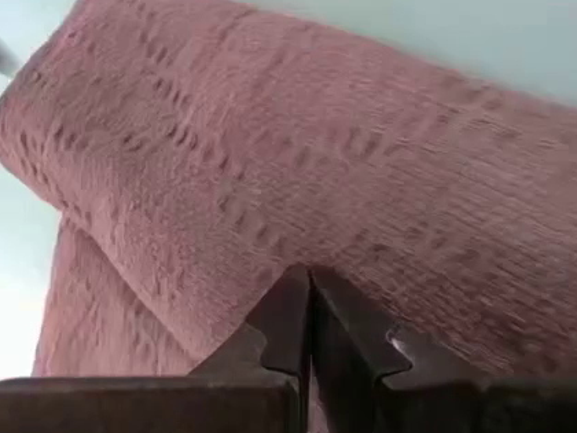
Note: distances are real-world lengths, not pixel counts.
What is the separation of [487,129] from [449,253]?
0.032m

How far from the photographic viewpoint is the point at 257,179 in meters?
0.128

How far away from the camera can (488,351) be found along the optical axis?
0.095 meters

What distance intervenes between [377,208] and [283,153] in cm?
3.1

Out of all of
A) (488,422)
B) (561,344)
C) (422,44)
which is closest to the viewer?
(488,422)

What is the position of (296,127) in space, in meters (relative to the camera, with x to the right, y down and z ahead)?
(0.002, -0.026, 0.127)

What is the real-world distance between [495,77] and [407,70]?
0.023 meters

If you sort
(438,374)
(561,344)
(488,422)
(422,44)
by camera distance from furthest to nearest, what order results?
(422,44) → (561,344) → (438,374) → (488,422)

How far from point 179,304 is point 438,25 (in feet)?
0.369

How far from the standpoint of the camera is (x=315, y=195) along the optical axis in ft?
0.393

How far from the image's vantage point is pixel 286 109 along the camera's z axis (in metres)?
0.130

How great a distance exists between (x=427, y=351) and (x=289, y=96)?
0.287 feet

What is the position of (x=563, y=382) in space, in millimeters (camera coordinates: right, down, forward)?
(22, 13, 37)

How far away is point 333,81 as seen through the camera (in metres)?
0.128

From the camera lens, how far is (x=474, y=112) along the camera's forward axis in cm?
11.2

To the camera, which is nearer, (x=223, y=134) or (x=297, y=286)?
(x=297, y=286)

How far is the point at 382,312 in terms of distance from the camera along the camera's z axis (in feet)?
0.264

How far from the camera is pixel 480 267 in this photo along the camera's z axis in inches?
3.93

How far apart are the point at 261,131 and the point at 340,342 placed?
7.4cm

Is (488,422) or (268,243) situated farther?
(268,243)

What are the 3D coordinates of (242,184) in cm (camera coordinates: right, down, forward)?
(-1.4, -0.9, 13.0)

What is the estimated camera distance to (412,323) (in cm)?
10.1

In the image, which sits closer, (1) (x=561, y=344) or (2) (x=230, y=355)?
(2) (x=230, y=355)
